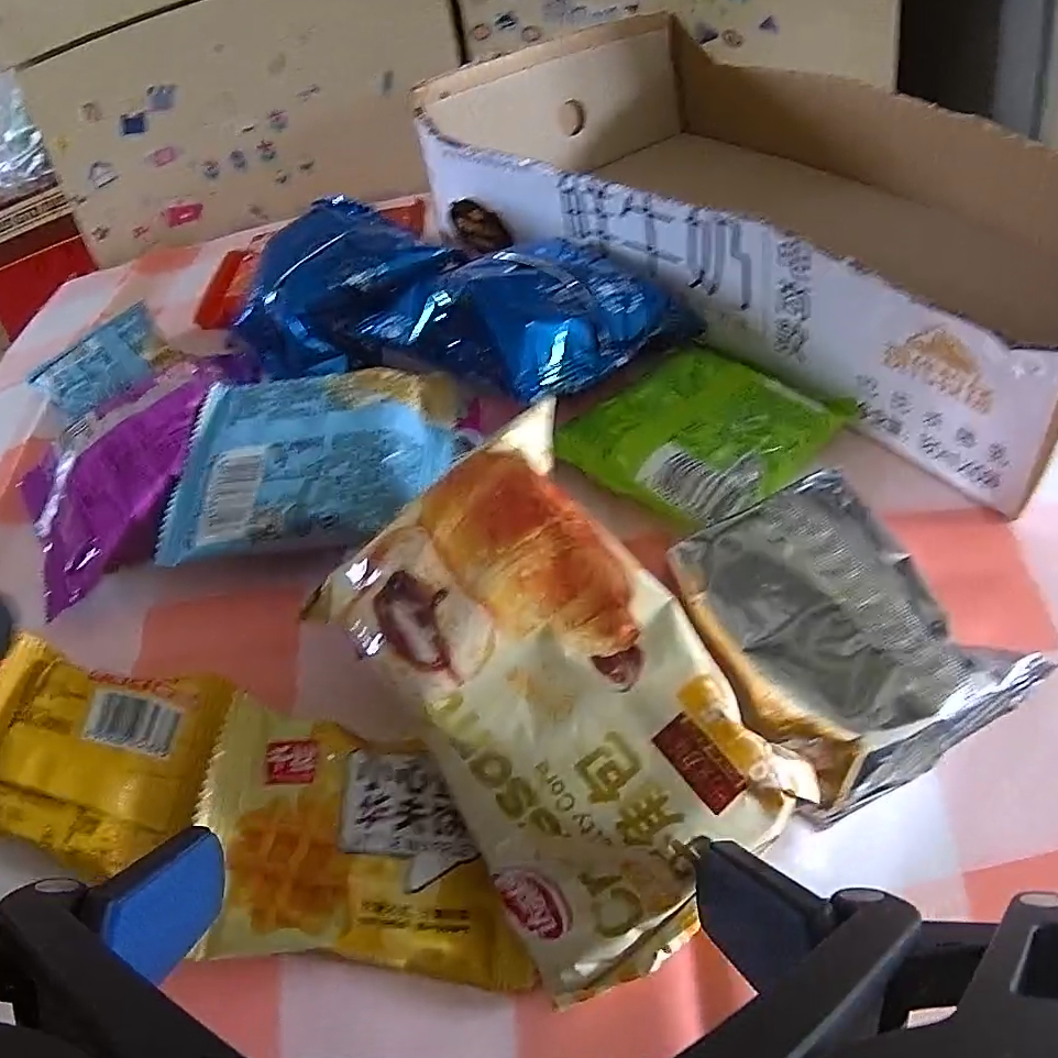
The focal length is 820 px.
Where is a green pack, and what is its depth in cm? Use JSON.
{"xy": [702, 430], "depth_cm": 23.7}
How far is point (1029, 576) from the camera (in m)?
0.20
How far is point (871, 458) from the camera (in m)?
0.23
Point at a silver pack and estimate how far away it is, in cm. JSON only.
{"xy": [844, 618], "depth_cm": 17.2}
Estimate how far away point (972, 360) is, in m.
0.19
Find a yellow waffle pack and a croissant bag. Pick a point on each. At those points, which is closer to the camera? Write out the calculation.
Yellow waffle pack: pixel (352, 848), depth ≈ 18.3 cm
Croissant bag: pixel (559, 671), depth ≈ 16.0 cm
Comparison: 16.0 < 18.3
Answer: croissant bag
